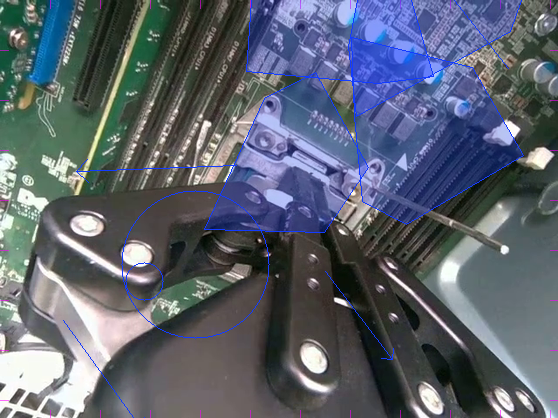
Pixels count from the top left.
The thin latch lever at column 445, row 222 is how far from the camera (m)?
0.115 m

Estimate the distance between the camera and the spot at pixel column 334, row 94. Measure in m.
0.142 m

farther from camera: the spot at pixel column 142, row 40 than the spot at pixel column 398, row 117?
Nope

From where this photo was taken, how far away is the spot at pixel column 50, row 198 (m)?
0.170 m

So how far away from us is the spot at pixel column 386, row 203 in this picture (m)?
0.172 m

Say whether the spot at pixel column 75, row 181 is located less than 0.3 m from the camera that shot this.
Yep

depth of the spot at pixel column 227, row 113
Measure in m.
0.151 m

